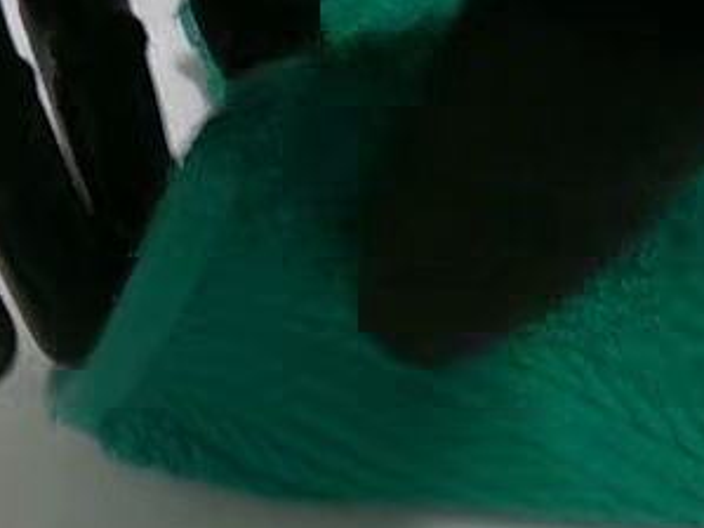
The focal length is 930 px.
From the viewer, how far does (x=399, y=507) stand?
142 mm

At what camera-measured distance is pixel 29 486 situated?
154 millimetres

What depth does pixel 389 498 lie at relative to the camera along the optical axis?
0.140m

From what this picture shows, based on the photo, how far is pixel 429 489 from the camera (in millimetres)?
138

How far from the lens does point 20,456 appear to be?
0.524 feet

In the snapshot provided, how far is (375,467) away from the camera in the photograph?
0.138 m

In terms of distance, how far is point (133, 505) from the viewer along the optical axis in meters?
0.148

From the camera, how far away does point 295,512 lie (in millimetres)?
144
